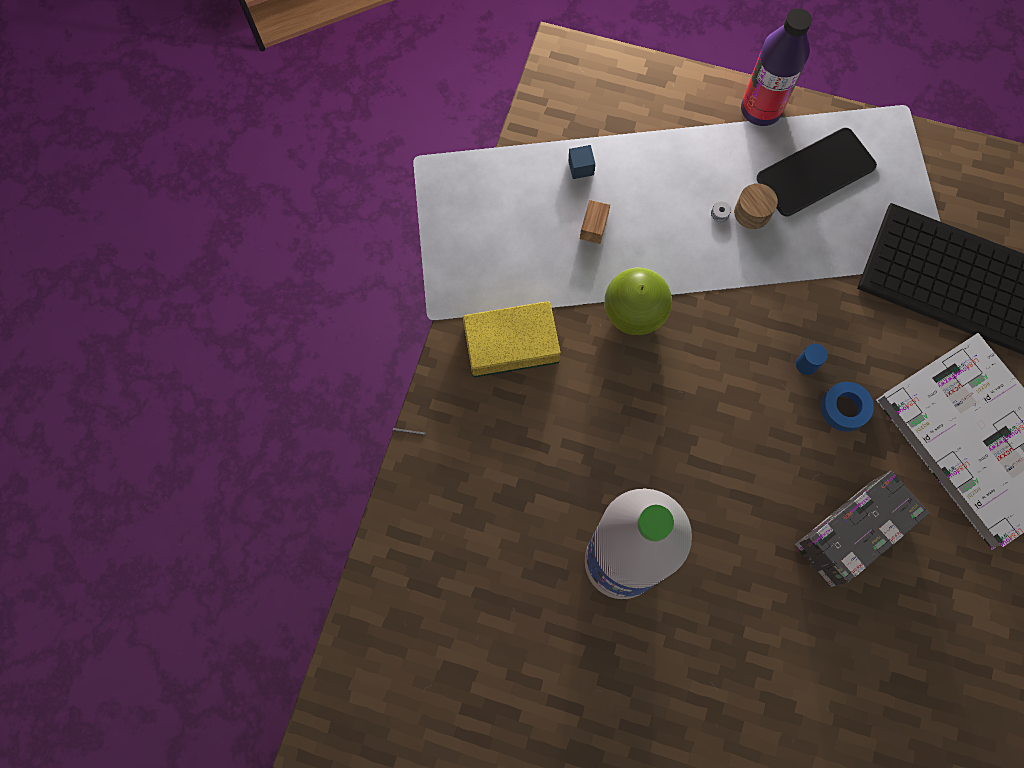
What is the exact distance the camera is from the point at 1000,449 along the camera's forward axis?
3.644 ft

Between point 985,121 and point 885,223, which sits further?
point 985,121

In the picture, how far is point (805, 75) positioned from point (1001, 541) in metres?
1.489

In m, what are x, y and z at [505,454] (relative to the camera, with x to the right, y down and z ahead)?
(-0.008, 0.087, 1.144)

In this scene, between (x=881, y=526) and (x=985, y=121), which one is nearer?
(x=881, y=526)

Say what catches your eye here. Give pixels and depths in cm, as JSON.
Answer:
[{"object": "block", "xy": [594, 221], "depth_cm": 120.5}]

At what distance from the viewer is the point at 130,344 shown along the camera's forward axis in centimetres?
205.7

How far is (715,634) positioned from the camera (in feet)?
3.536

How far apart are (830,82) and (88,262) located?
1794mm

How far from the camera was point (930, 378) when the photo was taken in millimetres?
1138

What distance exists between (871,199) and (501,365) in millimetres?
549

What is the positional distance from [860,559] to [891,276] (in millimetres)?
382

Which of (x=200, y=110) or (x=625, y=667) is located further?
(x=200, y=110)

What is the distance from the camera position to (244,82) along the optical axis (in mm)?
2253

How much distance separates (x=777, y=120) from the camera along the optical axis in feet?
4.176

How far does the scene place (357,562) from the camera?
110.8 centimetres

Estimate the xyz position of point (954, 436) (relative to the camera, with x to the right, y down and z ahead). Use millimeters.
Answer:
(533, 63, 1116)

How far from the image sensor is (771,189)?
120.6cm
